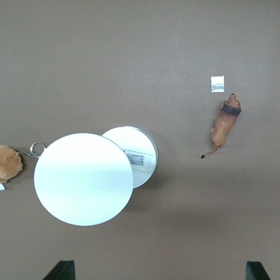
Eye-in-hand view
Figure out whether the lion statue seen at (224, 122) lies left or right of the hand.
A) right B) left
A
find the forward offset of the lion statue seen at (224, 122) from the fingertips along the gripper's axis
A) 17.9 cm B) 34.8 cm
B
